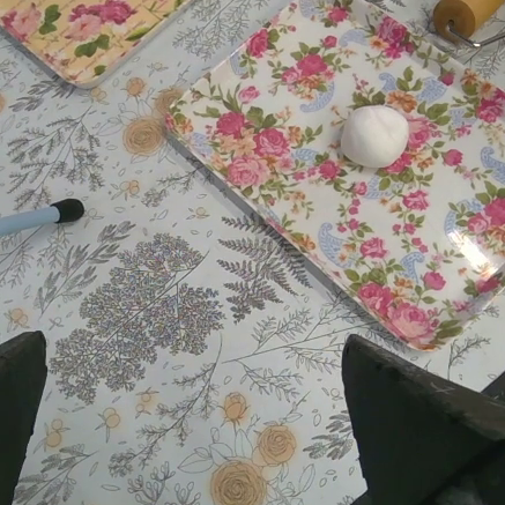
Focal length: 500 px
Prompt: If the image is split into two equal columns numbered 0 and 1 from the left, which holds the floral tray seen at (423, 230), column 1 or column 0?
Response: column 1

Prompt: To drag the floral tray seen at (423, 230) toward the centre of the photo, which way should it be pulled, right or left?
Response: left

